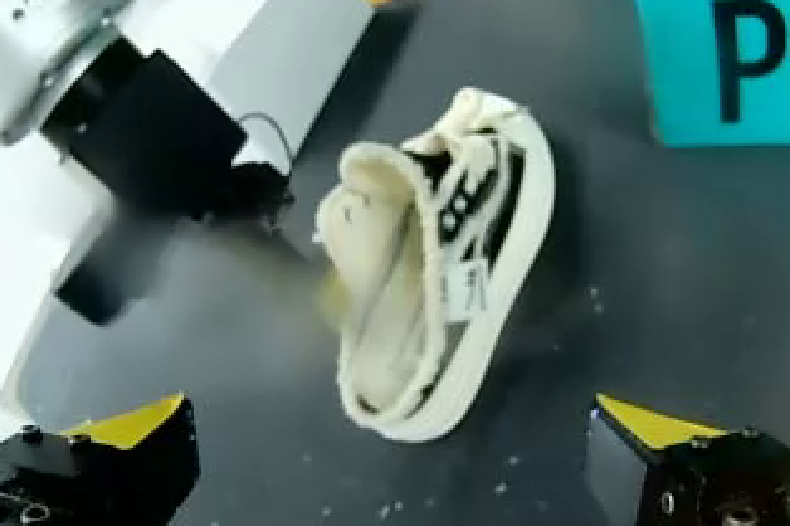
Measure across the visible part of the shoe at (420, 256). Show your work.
Real size ≈ 13.9 cm
Edge pixels: (317, 212), (513, 296)
Size in pixels = √((513 − 317)² + (296 − 212)²) = 213 px
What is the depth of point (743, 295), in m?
0.269
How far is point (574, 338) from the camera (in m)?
0.311
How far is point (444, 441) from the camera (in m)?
0.312
